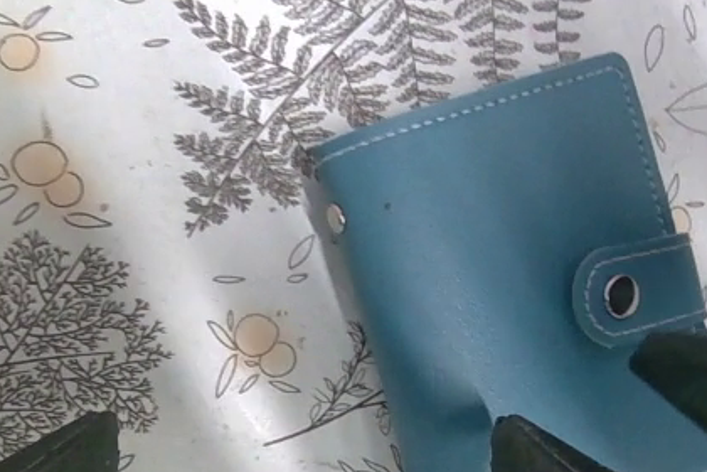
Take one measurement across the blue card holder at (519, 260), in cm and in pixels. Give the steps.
True size ≈ 7.7 cm
Edge pixels: (379, 369), (693, 267)
Size in pixels = √((693 - 379)² + (369 - 267)²) = 330 px
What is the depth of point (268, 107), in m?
0.17
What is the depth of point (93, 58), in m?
0.16
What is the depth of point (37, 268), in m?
0.16
